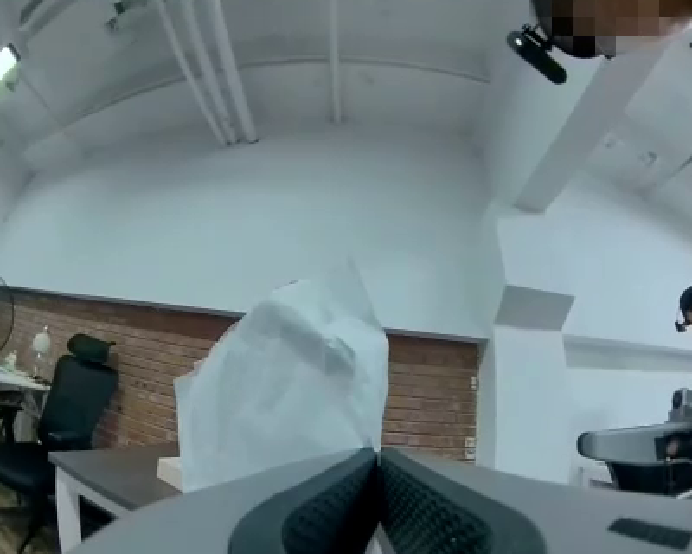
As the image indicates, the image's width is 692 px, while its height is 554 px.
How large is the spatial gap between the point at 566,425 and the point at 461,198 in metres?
1.473

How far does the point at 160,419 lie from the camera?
1.174m

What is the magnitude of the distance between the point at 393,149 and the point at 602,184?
6.662ft

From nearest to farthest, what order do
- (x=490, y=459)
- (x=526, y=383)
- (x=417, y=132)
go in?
1. (x=490, y=459)
2. (x=526, y=383)
3. (x=417, y=132)

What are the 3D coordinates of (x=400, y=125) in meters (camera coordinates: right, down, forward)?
(0.409, -1.248, 2.020)

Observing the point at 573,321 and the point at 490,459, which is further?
the point at 573,321

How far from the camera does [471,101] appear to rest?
171.3 cm

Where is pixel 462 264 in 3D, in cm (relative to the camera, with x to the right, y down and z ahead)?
(64.7, -8.9, 138.1)

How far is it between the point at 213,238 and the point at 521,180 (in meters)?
1.771

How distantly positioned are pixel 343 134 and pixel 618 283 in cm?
232.1

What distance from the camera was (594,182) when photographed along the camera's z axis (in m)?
1.787

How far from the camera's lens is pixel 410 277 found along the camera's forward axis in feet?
4.427

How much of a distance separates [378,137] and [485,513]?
87.20 inches

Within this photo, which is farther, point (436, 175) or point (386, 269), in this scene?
point (436, 175)

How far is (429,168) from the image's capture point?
5.758 feet

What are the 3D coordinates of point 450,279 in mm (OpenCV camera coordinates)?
(558, 2, 1337)

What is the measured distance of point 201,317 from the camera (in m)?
1.452

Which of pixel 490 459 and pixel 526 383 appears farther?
pixel 526 383

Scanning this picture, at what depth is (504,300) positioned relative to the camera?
1.090 metres

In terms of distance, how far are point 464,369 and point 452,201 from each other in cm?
105.5

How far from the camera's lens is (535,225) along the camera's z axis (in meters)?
1.227

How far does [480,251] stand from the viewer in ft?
4.570

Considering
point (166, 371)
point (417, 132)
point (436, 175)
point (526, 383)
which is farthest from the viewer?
point (417, 132)
